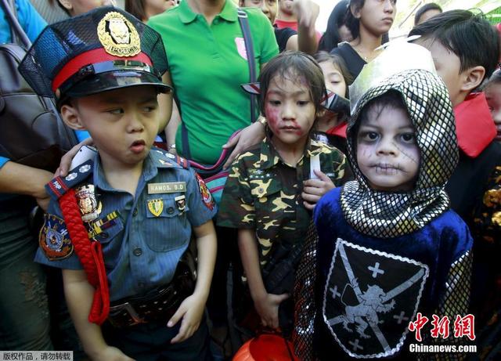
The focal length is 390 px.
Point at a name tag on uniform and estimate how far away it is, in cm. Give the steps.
Pixel: (167, 187)
Edges: (148, 189), (185, 186)
Apparent span = sqrt((185 - 148)^2 + (189 - 186)^2) = 37 px
Actual span: about 7.1 cm
Distance from the camera = focal length * actual span / apparent span = 390 * 7.1 / 37 = 74.8 cm
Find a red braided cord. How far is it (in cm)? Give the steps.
Pixel: (88, 257)
Edges: (67, 191), (105, 319)
Apparent span = sqrt((105 - 67)^2 + (319 - 191)^2) = 134 px
Actual span: about 22.9 cm
Distance from the camera = focal length * actual span / apparent span = 390 * 22.9 / 134 = 66.6 cm
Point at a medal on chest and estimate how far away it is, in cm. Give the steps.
Pixel: (88, 203)
Edges: (84, 185), (91, 221)
Apparent span = sqrt((91 - 84)^2 + (221 - 185)^2) = 37 px
Actual span: about 6.4 cm
Distance from the camera = focal length * actual span / apparent span = 390 * 6.4 / 37 = 67.5 cm
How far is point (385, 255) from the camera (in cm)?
63.6
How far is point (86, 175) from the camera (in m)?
0.692
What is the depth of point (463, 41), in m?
0.761
